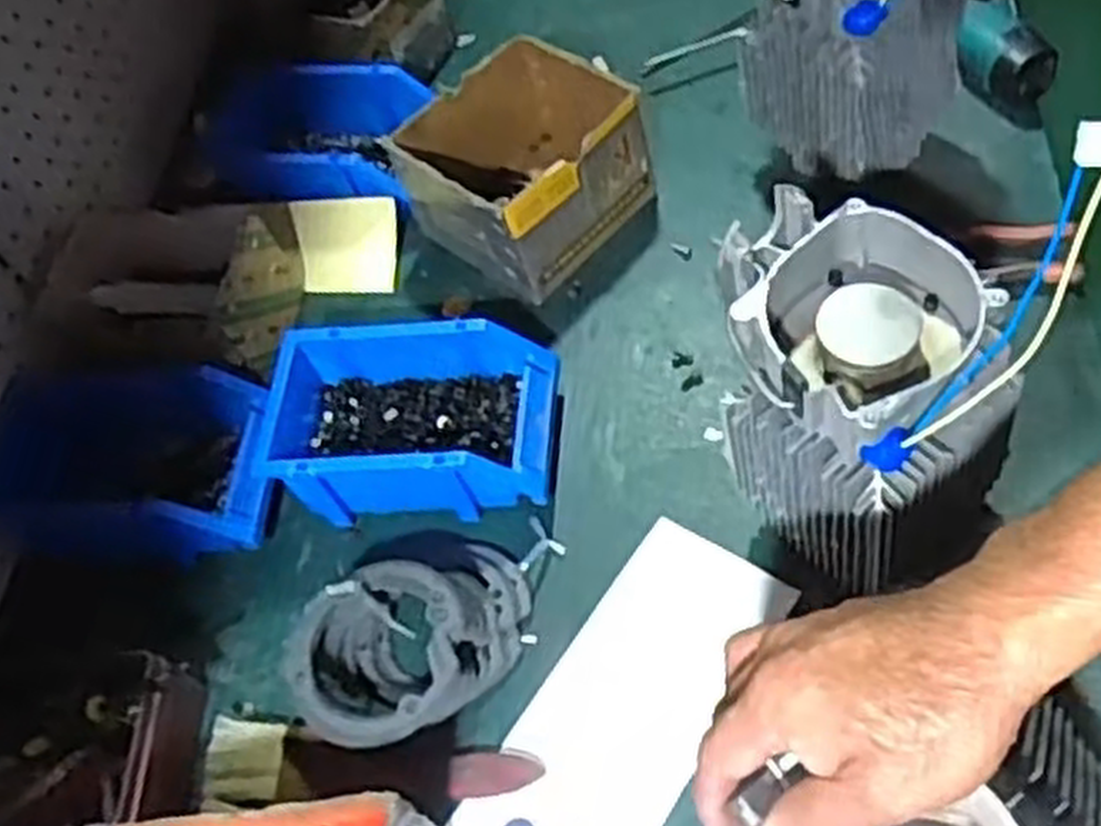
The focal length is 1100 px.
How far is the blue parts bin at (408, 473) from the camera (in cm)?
73.7
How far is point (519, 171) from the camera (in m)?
0.796
